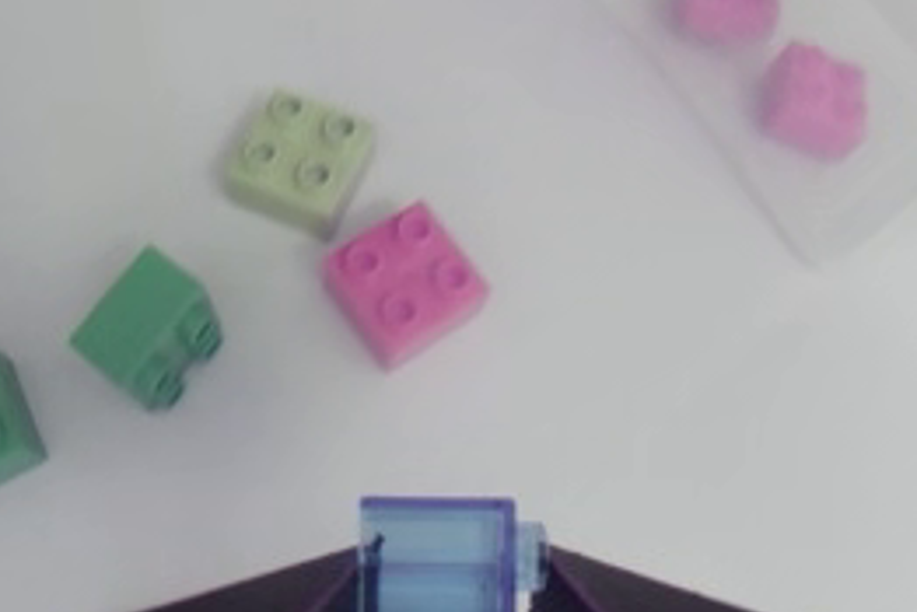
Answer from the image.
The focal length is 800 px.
Give me the width of the pink brick at 407,288, please. Give it in centimeters. Format: JSON
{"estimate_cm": 3.3}

Give me the range from the camera to the pink brick at 407,288. Give it in centimeters. Format: JSON
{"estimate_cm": 20.1}

